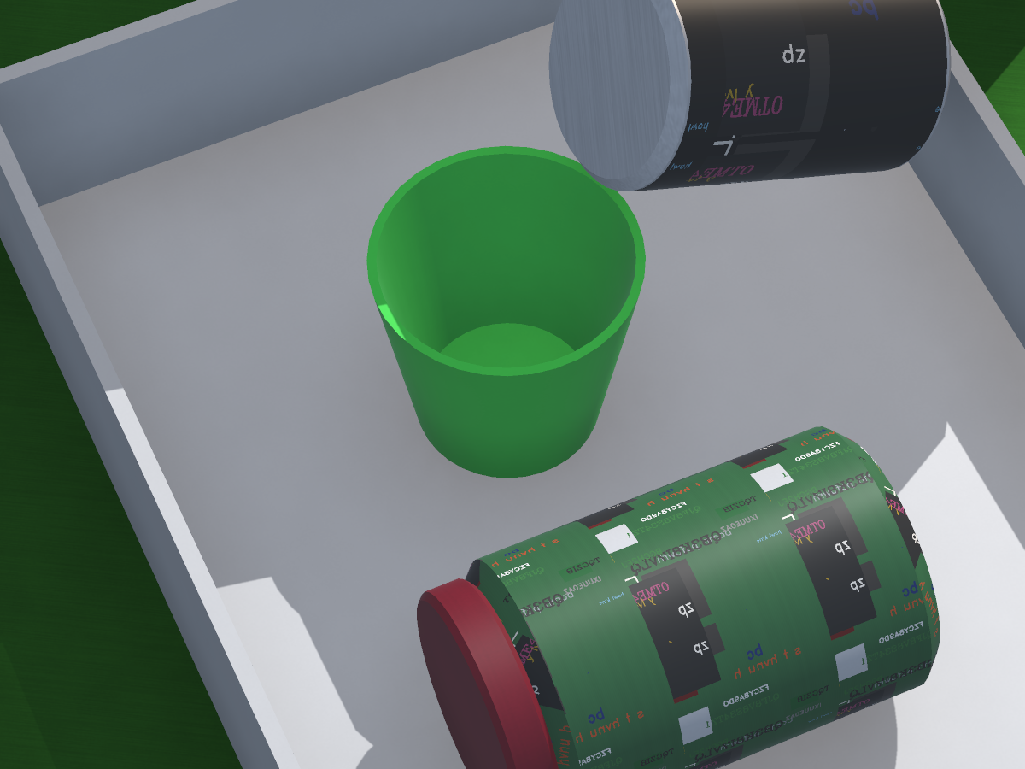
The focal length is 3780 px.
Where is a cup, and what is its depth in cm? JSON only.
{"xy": [506, 301], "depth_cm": 125.1}
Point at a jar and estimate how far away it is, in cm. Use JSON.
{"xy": [688, 619], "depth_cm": 110.8}
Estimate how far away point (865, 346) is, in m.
1.258
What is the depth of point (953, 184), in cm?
126.4
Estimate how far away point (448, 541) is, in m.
1.218
